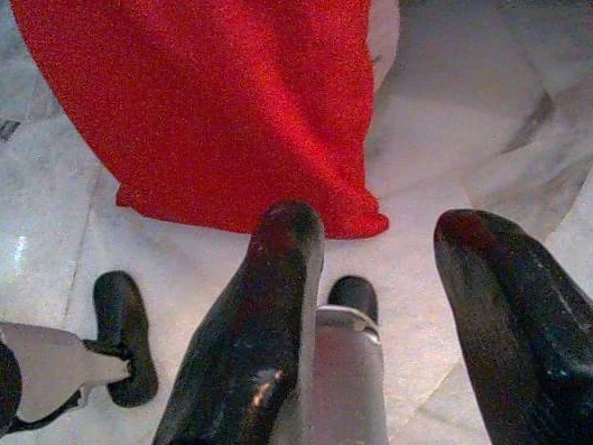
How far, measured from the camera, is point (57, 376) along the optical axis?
1.440ft

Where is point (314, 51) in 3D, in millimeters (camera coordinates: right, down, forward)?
(14, -140, 359)

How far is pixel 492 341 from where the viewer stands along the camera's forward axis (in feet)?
0.240

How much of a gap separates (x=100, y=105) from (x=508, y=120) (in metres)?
0.525

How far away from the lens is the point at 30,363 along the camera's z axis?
39.8 centimetres

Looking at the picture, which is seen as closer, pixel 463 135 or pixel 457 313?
pixel 457 313

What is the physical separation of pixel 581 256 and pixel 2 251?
2.805 ft

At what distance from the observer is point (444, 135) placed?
626 mm

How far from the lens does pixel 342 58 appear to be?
14.78 inches

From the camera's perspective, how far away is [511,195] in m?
0.610

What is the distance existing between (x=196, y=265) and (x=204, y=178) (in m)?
0.194

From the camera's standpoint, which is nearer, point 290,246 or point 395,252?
point 290,246

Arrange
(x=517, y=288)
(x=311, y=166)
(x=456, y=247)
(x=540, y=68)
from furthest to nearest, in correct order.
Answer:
(x=540, y=68), (x=311, y=166), (x=456, y=247), (x=517, y=288)

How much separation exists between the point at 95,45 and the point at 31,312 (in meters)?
0.488

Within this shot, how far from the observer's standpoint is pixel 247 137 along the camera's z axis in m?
0.420

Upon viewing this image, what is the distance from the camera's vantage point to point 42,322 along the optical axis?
2.308 ft

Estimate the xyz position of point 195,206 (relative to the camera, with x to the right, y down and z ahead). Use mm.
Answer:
(-131, -21, 587)

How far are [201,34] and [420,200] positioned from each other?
0.395 metres

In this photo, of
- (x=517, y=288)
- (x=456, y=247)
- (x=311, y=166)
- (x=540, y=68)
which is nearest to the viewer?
(x=517, y=288)

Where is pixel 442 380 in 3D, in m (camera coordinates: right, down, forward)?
(0.193, 0.210, 0.597)

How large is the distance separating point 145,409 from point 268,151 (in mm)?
463

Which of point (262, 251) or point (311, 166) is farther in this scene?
point (311, 166)

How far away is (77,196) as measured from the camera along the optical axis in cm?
70.5
